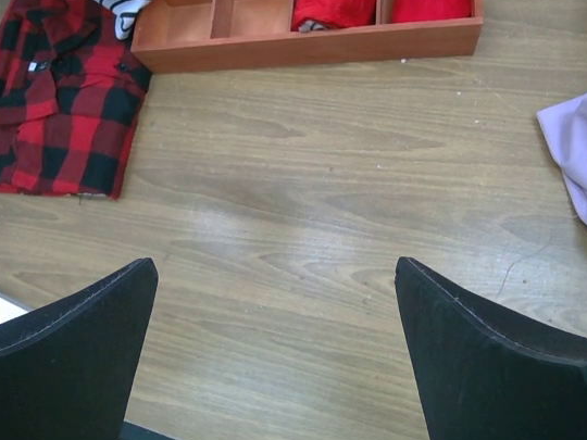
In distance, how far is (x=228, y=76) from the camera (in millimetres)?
468

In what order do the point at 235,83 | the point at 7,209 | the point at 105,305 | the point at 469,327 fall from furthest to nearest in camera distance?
the point at 7,209, the point at 235,83, the point at 105,305, the point at 469,327

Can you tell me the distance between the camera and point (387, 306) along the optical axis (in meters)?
0.38

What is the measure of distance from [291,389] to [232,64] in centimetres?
33.6

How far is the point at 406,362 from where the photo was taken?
36.9 centimetres

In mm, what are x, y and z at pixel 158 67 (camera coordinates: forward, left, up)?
(475, 153, 171)

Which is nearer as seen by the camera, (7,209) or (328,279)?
(328,279)

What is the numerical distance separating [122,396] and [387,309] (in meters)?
0.29

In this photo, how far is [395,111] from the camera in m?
0.42

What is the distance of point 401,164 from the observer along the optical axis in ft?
1.33

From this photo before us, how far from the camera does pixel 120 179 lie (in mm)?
463

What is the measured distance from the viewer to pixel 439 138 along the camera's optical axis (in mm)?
401

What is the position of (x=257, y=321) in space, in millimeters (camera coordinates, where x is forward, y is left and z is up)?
(406, 35, -96)

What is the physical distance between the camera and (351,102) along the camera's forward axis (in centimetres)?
42.9

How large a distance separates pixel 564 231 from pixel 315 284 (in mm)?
219

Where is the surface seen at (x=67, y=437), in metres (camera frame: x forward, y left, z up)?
(0.092, 0.049, -0.047)

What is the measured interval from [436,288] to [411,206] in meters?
0.29

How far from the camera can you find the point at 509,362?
73 millimetres

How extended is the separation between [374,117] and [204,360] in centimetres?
28.8

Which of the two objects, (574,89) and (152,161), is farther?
(152,161)

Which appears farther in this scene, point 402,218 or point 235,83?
point 235,83

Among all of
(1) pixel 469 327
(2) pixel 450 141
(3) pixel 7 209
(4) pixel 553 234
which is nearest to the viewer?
(1) pixel 469 327

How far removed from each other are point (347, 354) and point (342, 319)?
0.03m
